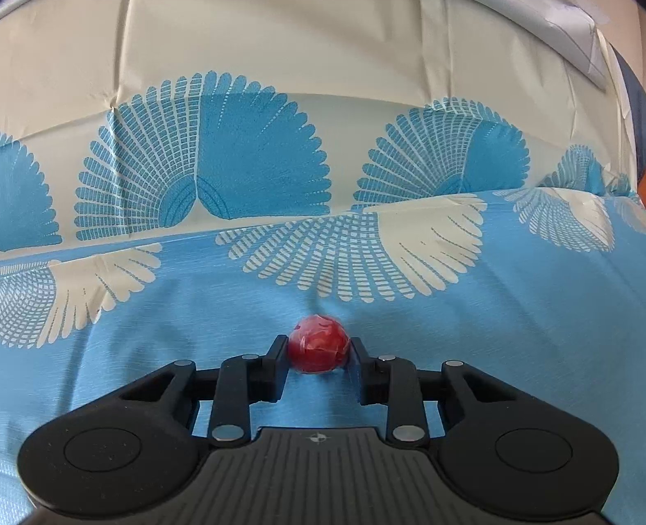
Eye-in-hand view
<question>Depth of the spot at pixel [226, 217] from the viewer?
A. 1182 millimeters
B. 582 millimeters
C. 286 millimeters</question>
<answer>C. 286 millimeters</answer>
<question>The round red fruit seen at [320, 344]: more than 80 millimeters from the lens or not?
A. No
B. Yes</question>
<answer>B. Yes</answer>
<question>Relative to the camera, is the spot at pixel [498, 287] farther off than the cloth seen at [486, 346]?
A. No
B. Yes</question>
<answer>B. Yes</answer>
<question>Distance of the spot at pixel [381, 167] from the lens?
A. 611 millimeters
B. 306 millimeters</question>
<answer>B. 306 millimeters</answer>
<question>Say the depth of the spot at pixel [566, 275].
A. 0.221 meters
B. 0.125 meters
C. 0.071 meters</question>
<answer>A. 0.221 meters</answer>
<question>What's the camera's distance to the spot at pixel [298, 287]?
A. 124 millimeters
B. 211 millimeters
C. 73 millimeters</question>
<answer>B. 211 millimeters</answer>
